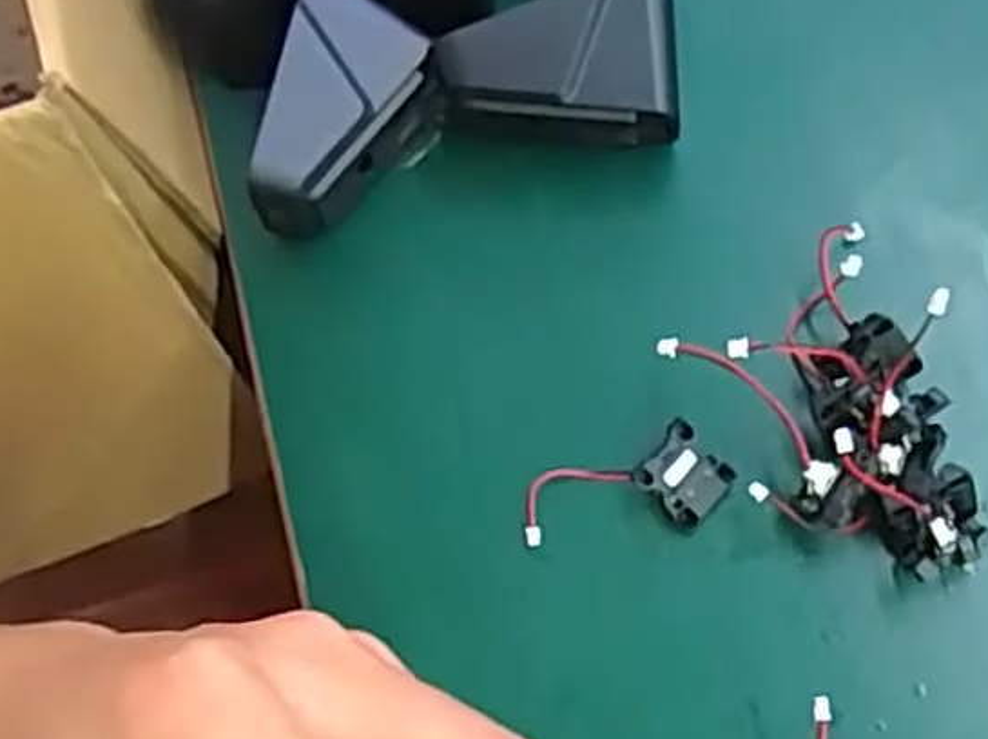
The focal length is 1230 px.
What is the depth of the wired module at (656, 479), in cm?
32.6
